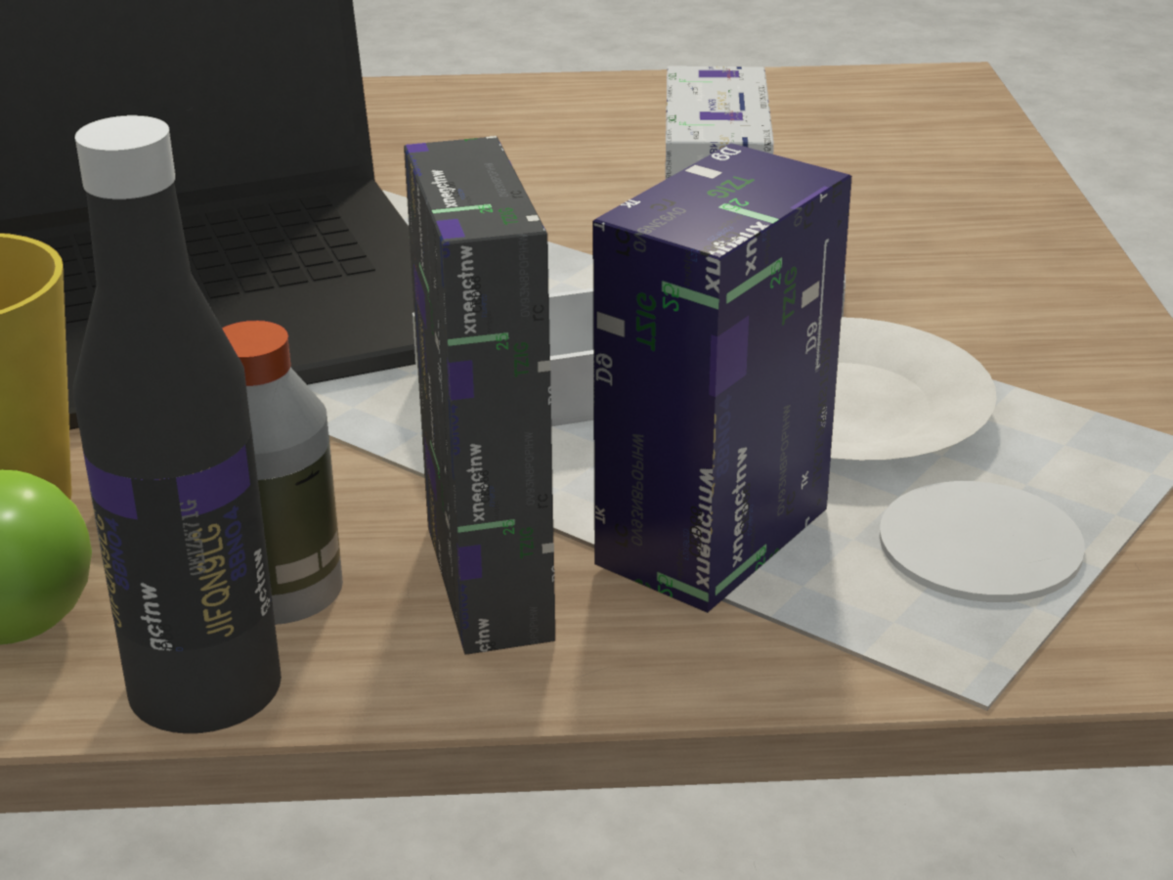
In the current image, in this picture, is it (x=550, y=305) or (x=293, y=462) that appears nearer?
(x=293, y=462)

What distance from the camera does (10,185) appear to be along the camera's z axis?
1030 millimetres

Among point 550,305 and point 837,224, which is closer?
point 837,224

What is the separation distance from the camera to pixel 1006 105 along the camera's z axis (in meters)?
1.243

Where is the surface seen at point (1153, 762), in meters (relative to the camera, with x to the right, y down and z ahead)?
(0.222, 0.126, 0.701)

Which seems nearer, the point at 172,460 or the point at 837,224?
the point at 172,460

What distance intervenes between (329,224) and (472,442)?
40.7cm

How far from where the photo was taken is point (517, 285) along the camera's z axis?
642 mm

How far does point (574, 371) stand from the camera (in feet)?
2.817

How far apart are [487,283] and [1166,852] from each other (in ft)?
3.438

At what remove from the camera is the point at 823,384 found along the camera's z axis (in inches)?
30.00

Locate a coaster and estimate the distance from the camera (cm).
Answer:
[981,542], 77.7 cm

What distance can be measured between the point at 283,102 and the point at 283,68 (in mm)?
20

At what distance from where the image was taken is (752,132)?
1.001m

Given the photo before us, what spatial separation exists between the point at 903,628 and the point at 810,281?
147 millimetres

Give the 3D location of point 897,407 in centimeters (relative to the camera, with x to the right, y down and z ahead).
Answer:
(15.2, -1.6, 87.7)

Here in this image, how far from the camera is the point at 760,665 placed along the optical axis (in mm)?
716

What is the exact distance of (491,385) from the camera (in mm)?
661
